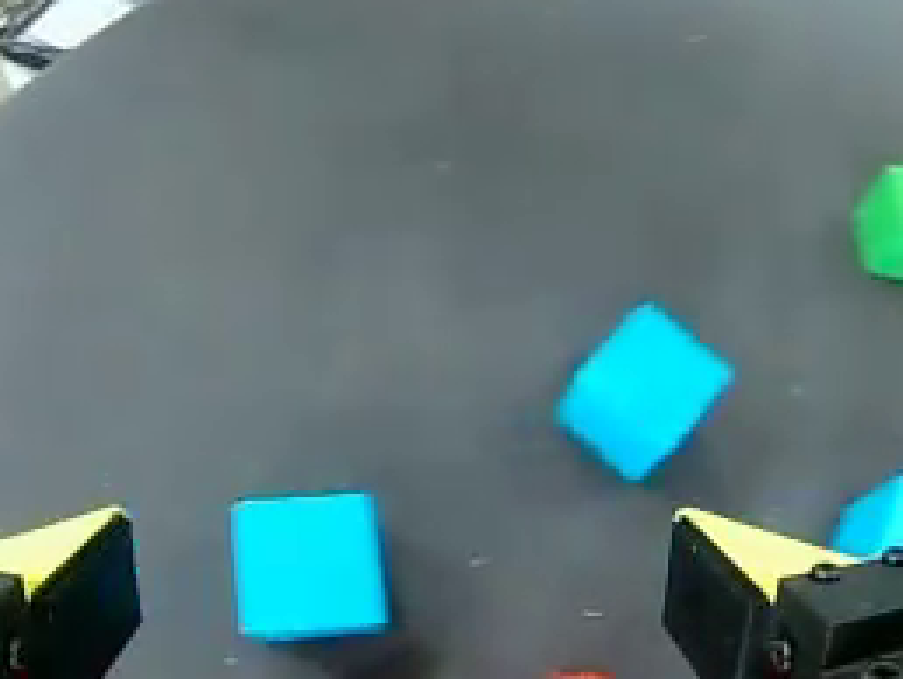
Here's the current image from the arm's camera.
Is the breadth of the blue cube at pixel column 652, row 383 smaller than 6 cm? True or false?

true

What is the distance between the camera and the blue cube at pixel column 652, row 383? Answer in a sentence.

The distance between the lens and the blue cube at pixel column 652, row 383 is 17.7 cm.

